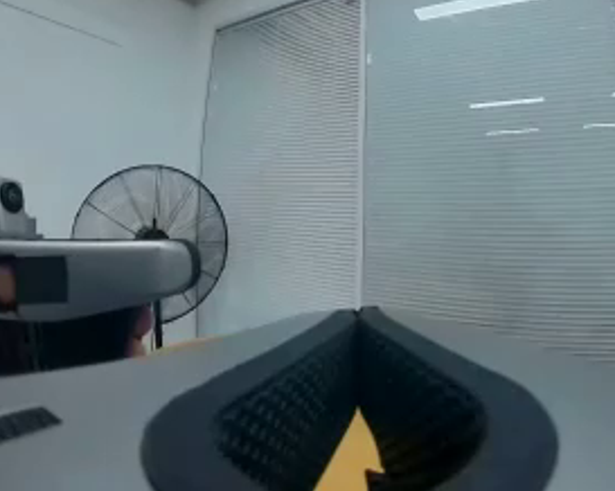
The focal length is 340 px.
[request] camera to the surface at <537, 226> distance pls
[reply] The distance from the camera to the surface at <537, 226> is 1057 millimeters.
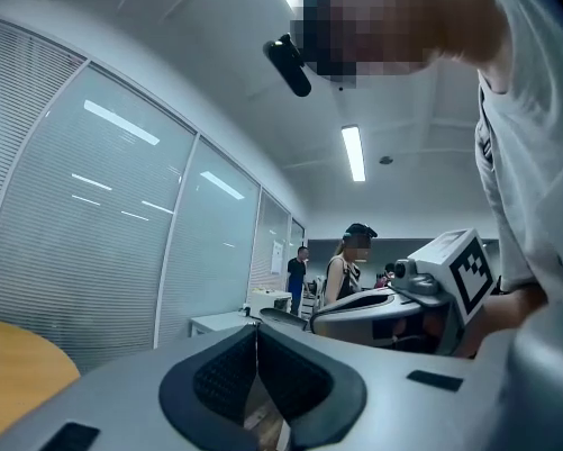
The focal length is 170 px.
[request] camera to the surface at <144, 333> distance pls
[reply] The distance from the camera to the surface at <144, 333> is 818 millimeters.
